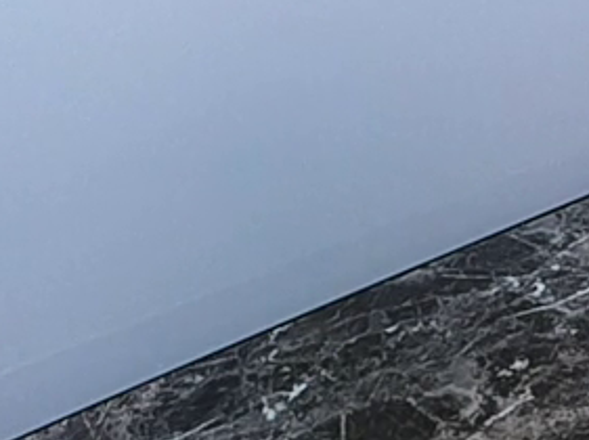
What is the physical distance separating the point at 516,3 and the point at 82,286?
0.46 meters

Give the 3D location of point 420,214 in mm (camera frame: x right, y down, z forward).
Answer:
(116, -5, 657)

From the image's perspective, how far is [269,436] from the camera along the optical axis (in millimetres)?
460

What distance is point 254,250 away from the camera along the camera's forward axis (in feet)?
1.95

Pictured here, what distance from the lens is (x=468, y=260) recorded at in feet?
2.05

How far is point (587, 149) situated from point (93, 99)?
51.4 cm

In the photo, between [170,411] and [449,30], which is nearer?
[170,411]

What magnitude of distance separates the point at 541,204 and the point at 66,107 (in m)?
0.48

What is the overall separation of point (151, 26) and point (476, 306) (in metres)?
0.33

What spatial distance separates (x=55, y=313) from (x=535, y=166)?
481 millimetres

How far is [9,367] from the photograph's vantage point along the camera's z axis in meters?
0.52

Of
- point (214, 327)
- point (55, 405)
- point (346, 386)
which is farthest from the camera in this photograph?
point (214, 327)

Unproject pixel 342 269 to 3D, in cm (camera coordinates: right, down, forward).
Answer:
(4.3, 4.4, 63.5)

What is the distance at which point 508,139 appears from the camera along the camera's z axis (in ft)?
2.23

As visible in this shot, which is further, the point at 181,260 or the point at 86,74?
the point at 181,260

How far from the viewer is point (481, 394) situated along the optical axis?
0.46 meters

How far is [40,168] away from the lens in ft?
1.64

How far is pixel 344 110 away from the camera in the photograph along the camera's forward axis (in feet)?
1.96

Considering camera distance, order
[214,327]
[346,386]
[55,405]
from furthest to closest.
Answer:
[214,327] > [55,405] > [346,386]

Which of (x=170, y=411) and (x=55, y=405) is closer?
(x=170, y=411)

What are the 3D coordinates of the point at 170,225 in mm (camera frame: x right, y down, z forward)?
(-96, 3, 556)

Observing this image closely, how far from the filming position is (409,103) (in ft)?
2.04

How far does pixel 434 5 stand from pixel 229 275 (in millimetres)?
292
